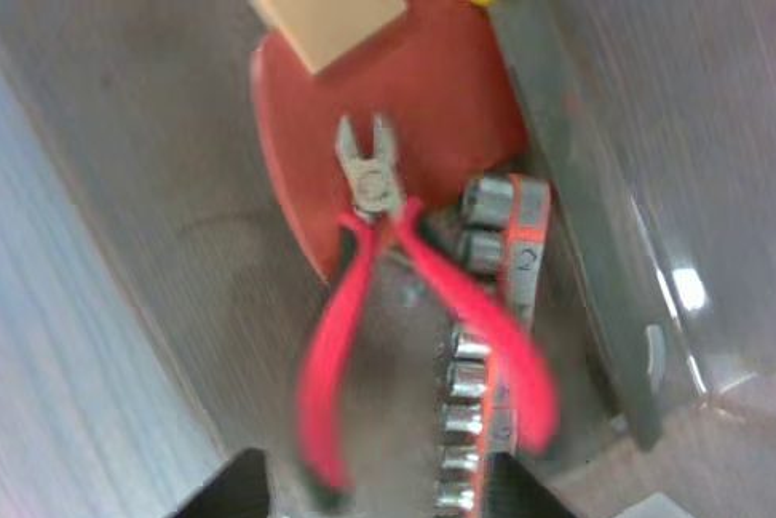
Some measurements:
Query: How far left or right should I steer the arm to line up with the grey bar at pixel column 582, row 226 in cm? Roughly is fine.
Result: right: 7 cm
Query: How much more must the gripper move forward for its fingers to be level with the grey bar at pixel column 582, row 226 in cm? Roughly is fine.
Result: around 10 cm
